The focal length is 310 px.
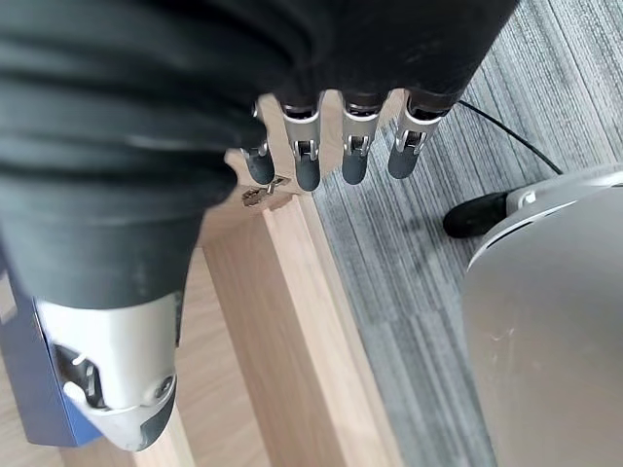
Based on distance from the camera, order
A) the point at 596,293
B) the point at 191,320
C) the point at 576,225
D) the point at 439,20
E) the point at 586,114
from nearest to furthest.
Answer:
the point at 439,20 → the point at 596,293 → the point at 576,225 → the point at 586,114 → the point at 191,320

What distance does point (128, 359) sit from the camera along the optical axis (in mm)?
63

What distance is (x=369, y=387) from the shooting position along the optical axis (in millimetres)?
652

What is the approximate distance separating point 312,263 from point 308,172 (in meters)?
0.515

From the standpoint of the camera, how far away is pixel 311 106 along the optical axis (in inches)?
3.68

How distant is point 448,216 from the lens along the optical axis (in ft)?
1.868

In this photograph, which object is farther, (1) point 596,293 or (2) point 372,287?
(2) point 372,287

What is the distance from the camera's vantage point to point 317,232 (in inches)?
27.09

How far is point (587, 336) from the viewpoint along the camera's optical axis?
0.398 ft

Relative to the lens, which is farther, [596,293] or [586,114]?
[586,114]

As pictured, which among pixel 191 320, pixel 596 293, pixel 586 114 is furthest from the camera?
pixel 191 320

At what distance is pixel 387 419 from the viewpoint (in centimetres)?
66.5

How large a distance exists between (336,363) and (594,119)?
24.16 inches

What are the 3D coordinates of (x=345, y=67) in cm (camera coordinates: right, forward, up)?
(1.1, 6.7, 4.0)

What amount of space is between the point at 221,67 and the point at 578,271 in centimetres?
16.6

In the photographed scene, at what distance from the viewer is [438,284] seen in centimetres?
59.8

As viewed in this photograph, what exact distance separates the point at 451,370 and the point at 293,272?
1.220 feet

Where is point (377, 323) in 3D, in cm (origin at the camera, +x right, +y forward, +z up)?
(17.9, 66.9, -16.5)

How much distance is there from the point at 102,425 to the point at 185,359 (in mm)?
675

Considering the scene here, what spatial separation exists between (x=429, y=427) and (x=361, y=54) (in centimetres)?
74.9

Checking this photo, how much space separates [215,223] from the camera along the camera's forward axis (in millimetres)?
661

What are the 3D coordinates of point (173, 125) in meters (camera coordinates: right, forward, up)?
(-0.018, 0.047, 0.019)

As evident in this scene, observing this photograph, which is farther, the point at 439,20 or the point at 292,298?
the point at 292,298
